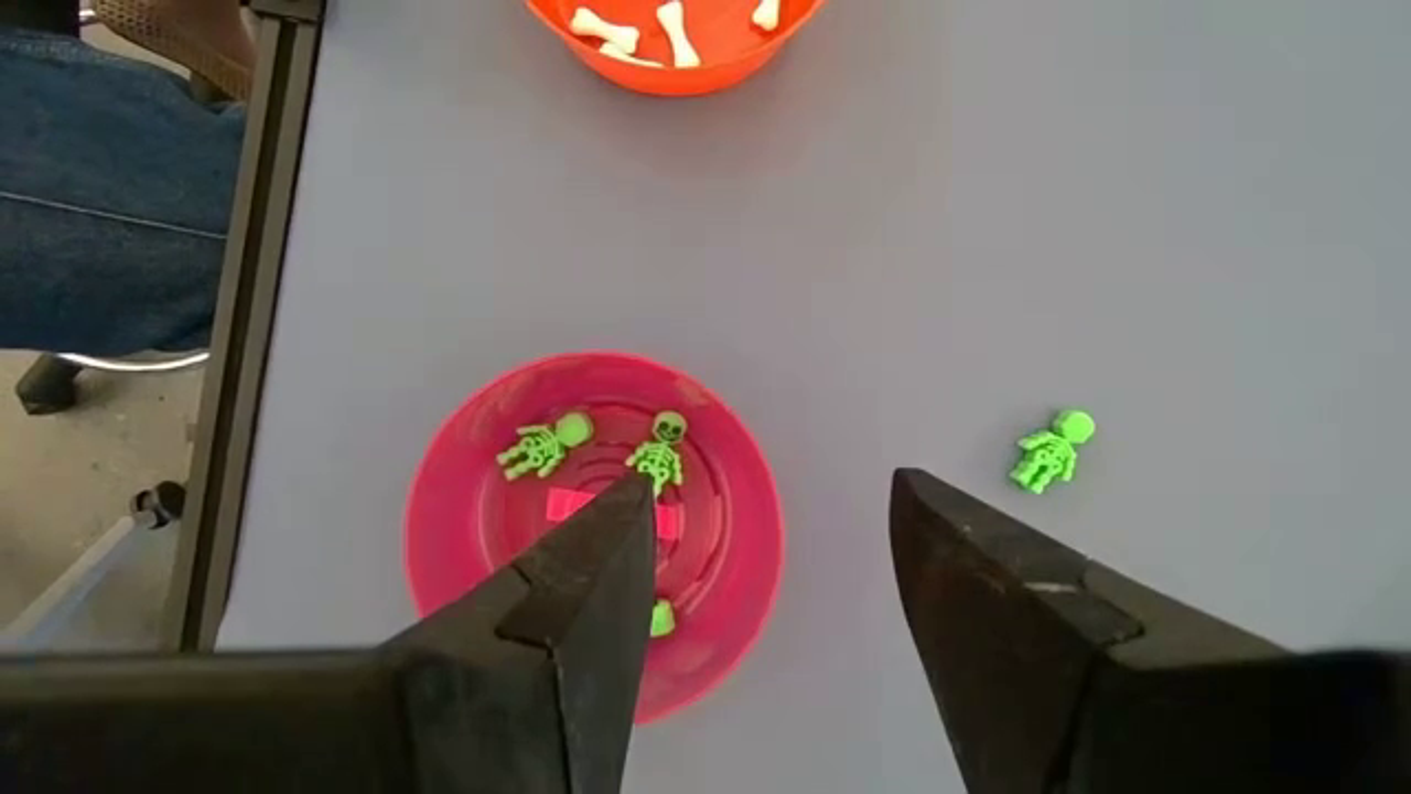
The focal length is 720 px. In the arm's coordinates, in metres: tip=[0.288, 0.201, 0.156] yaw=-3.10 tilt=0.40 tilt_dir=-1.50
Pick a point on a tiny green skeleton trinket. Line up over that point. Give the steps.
Tiny green skeleton trinket: pixel (664, 455)
Spot straight below the gripper: (737, 464)
Gap right in the picture ≈ -0.025 m
Gap up in the picture ≈ 0.002 m
Picture right, in the arm's axes = (cos(yaw), sin(yaw)) = (cos(-3.10), sin(-3.10)) = (-0.999, -0.042)
Picture up, in the arm's axes = (-sin(yaw), cos(yaw)) = (0.042, -0.999)
Move = gap right × picture right + gap up × picture up = -0.025 × (-0.999, -0.042) + 0.002 × (0.042, -0.999) = (0.025, -0.001) m
Target = tip + move = (0.288, 0.201) + (0.025, -0.001) = (0.313, 0.200) m
Distance to move = √(0.025² + (-0.001)²) = 0.025 m
Lined up before moving (within 0.02 m)? 0.025 ≥ 0.02, so no
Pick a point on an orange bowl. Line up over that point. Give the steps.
Orange bowl: pixel (722, 31)
Spot straight below the gripper: (737, 464)
Gap right in the picture ≈ -0.005 m
Gap up in the picture ≈ 0.158 m
Picture right, in the arm's axes = (cos(yaw), sin(yaw)) = (cos(-3.10), sin(-3.10)) = (-0.999, -0.042)
Picture up, in the arm's axes = (-sin(yaw), cos(yaw)) = (0.042, -0.999)
Move = gap right × picture right + gap up × picture up = -0.005 × (-0.999, -0.042) + 0.158 × (0.042, -0.999) = (0.012, -0.158) m
Target = tip + move = (0.288, 0.201) + (0.012, -0.158) = (0.300, 0.043) m
Distance to move = √(0.012² + (-0.158)²) = 0.158 m
Lined up before moving (within 0.02 m)? 0.158 ≥ 0.02, so no
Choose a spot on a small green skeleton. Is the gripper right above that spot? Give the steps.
Small green skeleton: pixel (1050, 448)
Spot straight below the gripper: (737, 464)
Gap right in the picture ≈ 0.115 m
Gap up in the picture ≈ 0.004 m
Picture right, in the arm's axes = (cos(yaw), sin(yaw)) = (cos(-3.10), sin(-3.10)) = (-0.999, -0.042)
Picture up, in the arm's axes = (-sin(yaw), cos(yaw)) = (0.042, -0.999)
Move = gap right × picture right + gap up × picture up = 0.115 × (-0.999, -0.042) + 0.004 × (0.042, -0.999) = (-0.115, -0.009) m
Target = tip + move = (0.288, 0.201) + (-0.115, -0.009) = (0.173, 0.192) m
Distance to move = √((-0.115)² + (-0.009)²) = 0.115 m
Lined up (within 0.02 m)? 0.115 ≥ 0.02, so no
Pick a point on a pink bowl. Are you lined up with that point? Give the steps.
Pink bowl: pixel (477, 517)
Spot straight below the gripper: (737, 464)
Gap right in the picture ≈ -0.093 m
Gap up in the picture ≈ -0.020 m
Picture right, in the arm's axes = (cos(yaw), sin(yaw)) = (cos(-3.10), sin(-3.10)) = (-0.999, -0.042)
Picture up, in the arm's axes = (-sin(yaw), cos(yaw)) = (0.042, -0.999)
Move = gap right × picture right + gap up × picture up = -0.093 × (-0.999, -0.042) + (-0.020) × (0.042, -0.999) = (0.092, 0.024) m
Target = tip + move = (0.288, 0.201) + (0.092, 0.024) = (0.380, 0.225) m
Distance to move = √(0.092² + 0.024²) = 0.095 m
Lined up (within 0.02 m)? 0.095 ≥ 0.02, so no
